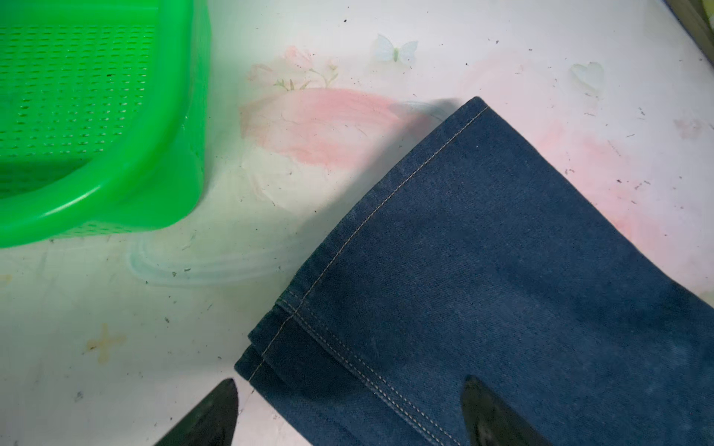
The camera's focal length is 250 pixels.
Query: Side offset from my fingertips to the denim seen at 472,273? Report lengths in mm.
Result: right 79
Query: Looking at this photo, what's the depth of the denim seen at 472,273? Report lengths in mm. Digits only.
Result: 163
